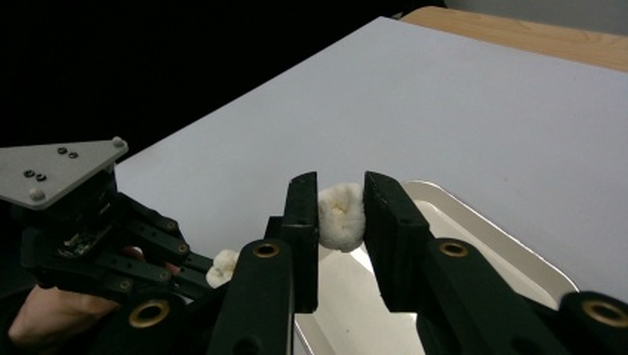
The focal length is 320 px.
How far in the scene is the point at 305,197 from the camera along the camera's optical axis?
0.088m

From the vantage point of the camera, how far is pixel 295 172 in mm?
351

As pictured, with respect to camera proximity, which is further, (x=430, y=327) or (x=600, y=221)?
(x=600, y=221)

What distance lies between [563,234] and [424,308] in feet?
0.691

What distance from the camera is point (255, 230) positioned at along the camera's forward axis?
1.022 feet

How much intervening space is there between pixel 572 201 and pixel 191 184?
1.228ft

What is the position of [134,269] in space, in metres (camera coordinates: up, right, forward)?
(-0.059, -0.114, 0.204)

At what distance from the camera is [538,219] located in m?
0.232

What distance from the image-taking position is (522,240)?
22.6 centimetres

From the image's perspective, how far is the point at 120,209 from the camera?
226mm

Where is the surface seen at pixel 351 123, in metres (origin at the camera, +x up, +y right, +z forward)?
(0.063, 0.045, 0.380)

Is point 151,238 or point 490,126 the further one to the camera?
point 490,126

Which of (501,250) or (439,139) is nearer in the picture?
(501,250)

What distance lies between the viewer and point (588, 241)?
21.2cm

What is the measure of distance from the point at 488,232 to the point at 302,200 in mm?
189

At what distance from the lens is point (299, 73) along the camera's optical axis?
51.1 centimetres

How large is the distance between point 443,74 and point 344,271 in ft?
0.912
